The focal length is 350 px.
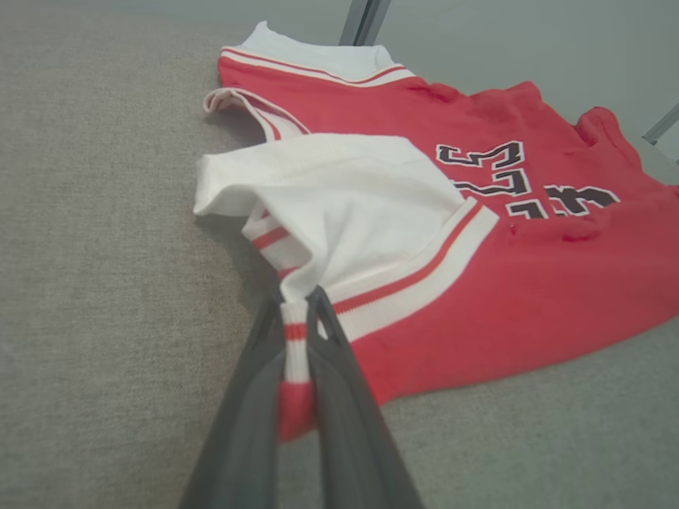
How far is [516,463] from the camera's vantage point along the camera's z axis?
0.439 feet

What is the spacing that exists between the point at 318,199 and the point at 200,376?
0.07 meters

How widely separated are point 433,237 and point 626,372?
4.82 inches

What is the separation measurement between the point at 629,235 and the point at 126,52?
0.33m

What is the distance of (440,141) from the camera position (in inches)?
9.21

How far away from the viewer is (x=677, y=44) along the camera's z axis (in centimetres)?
81.6

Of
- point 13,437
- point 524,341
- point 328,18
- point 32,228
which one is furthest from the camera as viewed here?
point 328,18

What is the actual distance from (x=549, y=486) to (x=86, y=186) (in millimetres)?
211

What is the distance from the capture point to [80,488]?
0.270 ft

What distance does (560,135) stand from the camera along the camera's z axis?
0.980 feet

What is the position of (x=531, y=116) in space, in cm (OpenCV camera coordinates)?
(15.5, -11.2, 29.3)

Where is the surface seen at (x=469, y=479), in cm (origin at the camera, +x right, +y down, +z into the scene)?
(4.4, 7.7, 12.4)

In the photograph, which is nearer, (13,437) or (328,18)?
(13,437)

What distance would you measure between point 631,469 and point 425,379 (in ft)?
0.34

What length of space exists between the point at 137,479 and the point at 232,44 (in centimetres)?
28.9

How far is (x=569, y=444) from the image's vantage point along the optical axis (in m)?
0.15

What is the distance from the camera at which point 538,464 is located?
0.448 feet

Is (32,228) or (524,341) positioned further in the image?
(524,341)

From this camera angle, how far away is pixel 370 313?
120 millimetres

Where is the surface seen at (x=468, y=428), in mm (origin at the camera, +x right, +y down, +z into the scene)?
(47, 64, 133)

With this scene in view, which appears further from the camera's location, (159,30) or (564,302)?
(159,30)

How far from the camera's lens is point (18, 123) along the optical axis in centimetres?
13.6

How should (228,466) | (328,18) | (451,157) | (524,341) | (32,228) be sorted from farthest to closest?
(328,18) → (451,157) → (524,341) → (32,228) → (228,466)
